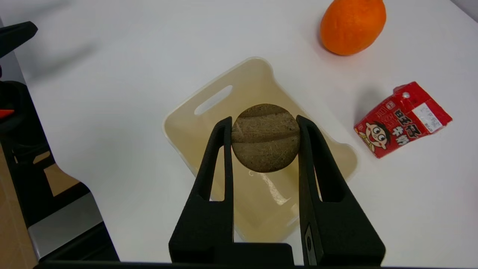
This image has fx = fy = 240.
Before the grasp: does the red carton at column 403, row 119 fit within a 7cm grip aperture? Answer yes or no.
Yes.
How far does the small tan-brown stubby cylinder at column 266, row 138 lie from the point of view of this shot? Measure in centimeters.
It's 10.8cm away.
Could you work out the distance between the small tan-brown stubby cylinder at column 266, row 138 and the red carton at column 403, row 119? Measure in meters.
That's roughly 0.186m.
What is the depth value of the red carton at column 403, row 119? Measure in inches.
The depth is 8.9in.
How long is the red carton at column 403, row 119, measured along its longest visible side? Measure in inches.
Around 3.4in, longest side.
